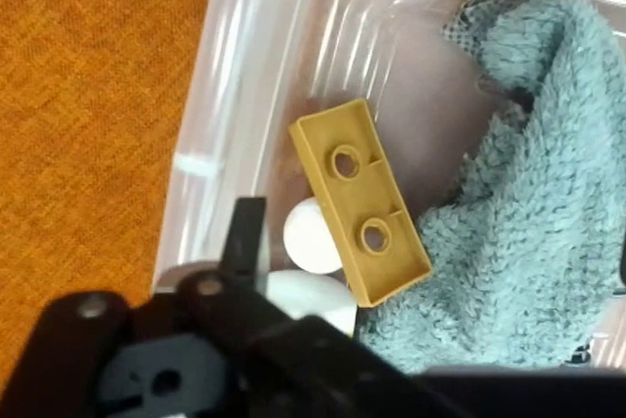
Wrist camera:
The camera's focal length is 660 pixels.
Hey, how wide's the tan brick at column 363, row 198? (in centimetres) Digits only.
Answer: 3.8
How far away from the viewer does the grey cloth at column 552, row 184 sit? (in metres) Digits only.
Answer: 0.275
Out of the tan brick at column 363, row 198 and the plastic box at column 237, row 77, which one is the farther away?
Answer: tan brick
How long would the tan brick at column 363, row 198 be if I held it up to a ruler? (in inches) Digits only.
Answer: 3.5
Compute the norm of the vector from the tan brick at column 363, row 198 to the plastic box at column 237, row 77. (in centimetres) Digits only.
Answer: 12.2
